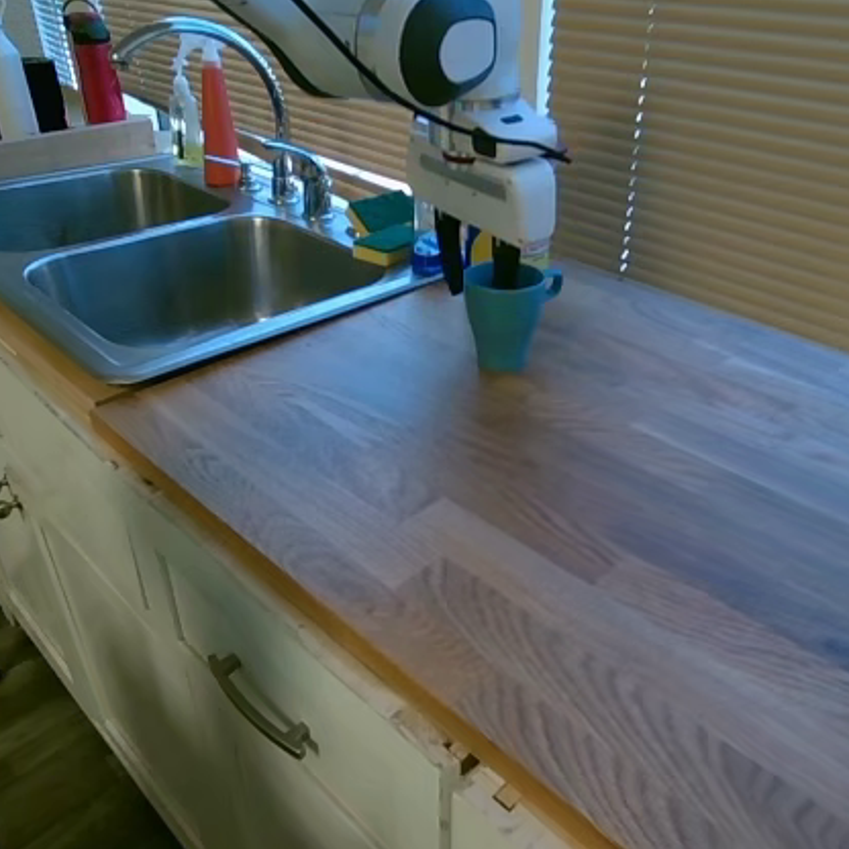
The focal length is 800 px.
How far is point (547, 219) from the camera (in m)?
0.722
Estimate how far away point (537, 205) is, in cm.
70.9
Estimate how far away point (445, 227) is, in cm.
83.8
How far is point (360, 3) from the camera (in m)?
0.617
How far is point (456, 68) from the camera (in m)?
0.622
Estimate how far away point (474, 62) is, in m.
0.634
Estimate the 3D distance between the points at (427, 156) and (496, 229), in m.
0.126
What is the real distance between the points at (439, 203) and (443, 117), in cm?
11.4
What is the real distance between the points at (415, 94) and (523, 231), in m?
0.156
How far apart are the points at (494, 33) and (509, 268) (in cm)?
21.4
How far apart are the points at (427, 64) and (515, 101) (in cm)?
13.4
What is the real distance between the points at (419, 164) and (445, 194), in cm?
5.2
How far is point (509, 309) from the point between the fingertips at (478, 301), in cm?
5.0
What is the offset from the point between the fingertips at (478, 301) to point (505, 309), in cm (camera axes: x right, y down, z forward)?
2.5, 1.4, -4.1
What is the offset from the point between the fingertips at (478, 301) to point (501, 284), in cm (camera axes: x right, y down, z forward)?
2.0, -0.7, -6.5
